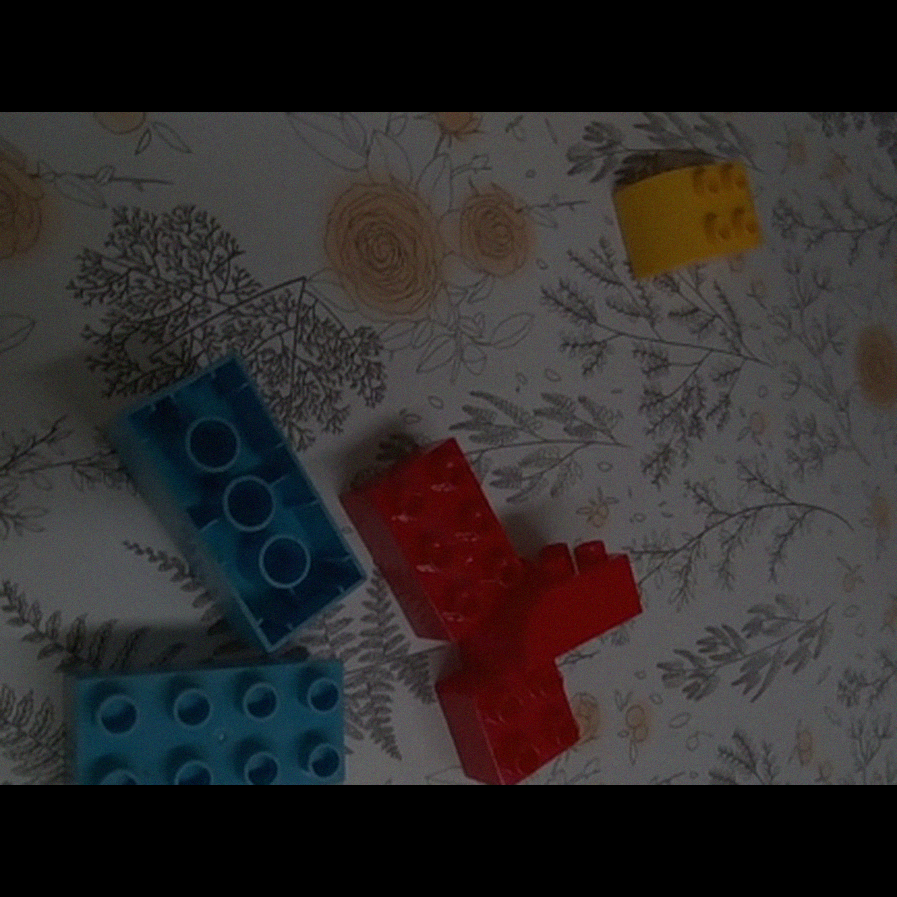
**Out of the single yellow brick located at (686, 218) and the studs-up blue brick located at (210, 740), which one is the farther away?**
the single yellow brick

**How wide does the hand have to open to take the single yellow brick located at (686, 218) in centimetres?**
3.2 cm

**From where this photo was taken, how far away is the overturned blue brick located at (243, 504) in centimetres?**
19.4 cm

